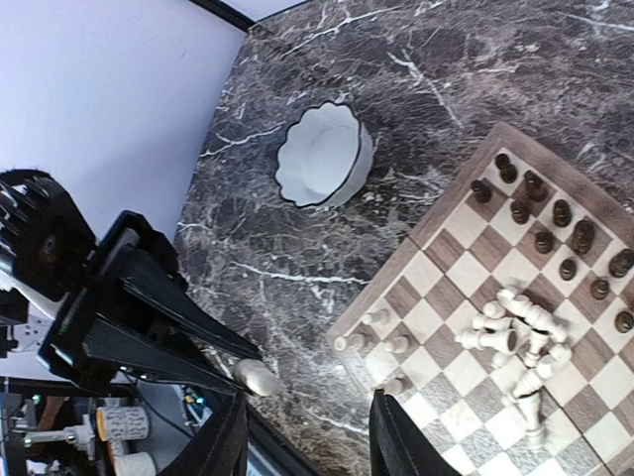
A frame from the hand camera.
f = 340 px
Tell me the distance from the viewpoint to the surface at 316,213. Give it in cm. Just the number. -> 44.0
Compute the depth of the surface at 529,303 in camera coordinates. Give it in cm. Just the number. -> 21.3
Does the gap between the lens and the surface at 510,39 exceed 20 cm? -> yes
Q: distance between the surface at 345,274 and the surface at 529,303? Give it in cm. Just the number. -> 21.4
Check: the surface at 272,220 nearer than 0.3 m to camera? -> no
